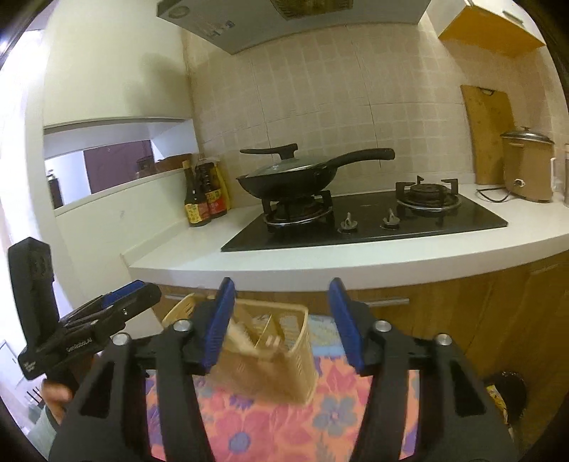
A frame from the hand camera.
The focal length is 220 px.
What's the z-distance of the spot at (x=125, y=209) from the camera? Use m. 0.590 metres
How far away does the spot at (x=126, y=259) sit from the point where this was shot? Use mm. 573 millimetres
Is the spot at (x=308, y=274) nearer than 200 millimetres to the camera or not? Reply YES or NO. NO
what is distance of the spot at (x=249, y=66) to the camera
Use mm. 787 millimetres
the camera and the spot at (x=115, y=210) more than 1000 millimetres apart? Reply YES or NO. NO
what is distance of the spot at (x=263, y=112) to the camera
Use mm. 865 millimetres
